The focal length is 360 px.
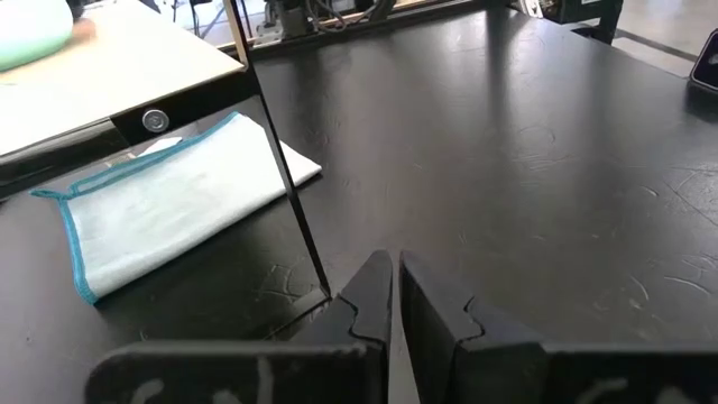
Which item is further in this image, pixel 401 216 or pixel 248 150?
pixel 248 150

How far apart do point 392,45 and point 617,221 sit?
1.404 feet

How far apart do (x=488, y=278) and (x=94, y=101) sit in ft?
0.662

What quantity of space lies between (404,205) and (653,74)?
0.973 feet

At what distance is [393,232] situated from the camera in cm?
25.3

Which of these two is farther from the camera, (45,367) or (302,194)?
(302,194)

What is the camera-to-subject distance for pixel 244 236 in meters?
0.276

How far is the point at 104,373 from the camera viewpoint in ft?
0.116

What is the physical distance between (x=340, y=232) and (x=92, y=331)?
0.171 meters

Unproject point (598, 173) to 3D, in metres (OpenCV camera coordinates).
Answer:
(0.173, -0.024, 0.263)

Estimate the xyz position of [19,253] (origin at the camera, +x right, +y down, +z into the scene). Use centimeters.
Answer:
(-29.3, 4.0, 30.8)

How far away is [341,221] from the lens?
271mm

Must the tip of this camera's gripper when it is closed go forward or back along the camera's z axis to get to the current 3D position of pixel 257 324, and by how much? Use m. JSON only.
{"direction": "forward", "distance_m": 0.105}

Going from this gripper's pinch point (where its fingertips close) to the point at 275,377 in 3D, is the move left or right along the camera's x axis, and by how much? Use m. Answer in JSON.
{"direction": "left", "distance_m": 0.019}

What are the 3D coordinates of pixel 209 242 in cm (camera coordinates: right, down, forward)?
(-11.7, 2.8, 27.7)

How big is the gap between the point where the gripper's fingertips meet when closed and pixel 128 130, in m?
0.094

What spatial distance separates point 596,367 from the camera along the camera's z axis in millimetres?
36

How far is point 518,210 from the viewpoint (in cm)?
24.8

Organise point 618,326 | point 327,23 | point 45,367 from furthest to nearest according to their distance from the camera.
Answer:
point 327,23, point 45,367, point 618,326

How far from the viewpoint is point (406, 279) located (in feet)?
0.293

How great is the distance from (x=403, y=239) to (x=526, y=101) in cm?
21.5

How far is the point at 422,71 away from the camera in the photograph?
45.7cm

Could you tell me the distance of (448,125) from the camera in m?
0.349

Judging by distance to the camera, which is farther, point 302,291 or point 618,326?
point 302,291

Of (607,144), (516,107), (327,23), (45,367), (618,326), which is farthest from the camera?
(327,23)

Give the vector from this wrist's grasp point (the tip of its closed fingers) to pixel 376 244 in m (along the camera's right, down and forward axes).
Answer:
(0.000, 0.007, 0.137)

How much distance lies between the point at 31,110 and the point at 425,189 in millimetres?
228
